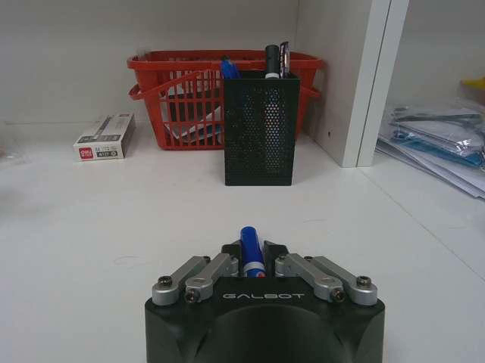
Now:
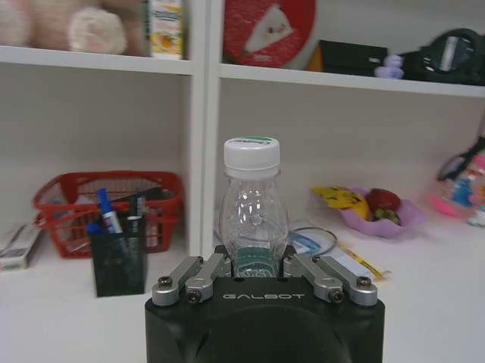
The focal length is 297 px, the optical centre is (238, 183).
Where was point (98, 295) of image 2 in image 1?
[226, 183]
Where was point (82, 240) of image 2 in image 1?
[192, 123]
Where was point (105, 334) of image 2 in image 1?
[259, 228]
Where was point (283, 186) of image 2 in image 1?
[426, 77]
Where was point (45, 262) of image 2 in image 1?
[143, 153]
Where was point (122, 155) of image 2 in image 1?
[222, 27]
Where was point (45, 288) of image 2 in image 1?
[153, 177]
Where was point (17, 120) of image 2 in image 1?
out of view
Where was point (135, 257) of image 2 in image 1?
[285, 125]
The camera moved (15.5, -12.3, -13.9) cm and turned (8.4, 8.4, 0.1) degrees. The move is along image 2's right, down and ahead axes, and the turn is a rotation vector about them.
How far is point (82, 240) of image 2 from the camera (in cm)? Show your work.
Match in image 1: (192, 123)
Lens distortion: small
Corrected for the turn = (192, 123) rotated by (-8.4, -8.4, -0.1) degrees = (147, 166)
Shift in y = 166 - 240 = -74 px
Pixels from centre = 166 - 183 = -17 px
Depth = (focal length · move down - pixels from centre · move ahead) / shift = (297 · (-12.3) - (-17) · (-13.9)) / (-74) = (-3653.1 - 236.3) / (-74) = -3889.4 / (-74) = 52.6 cm
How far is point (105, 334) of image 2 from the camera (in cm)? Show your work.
Match in image 1: (259, 228)
Lens distortion: small
Corrected for the turn = (259, 228) rotated by (-8.4, -8.4, -0.1) degrees = (215, 274)
Shift in x = 215 - 105 = 110 px
Pixels from centre = 215 - 238 = -23 px
Depth = (focal length · move right - pixels from centre · move ahead) / shift = (297 · 15.5 - (-23) · (-13.9)) / 110 = (4603.5 - 319.7) / 110 = 4283.8 / 110 = 38.9 cm
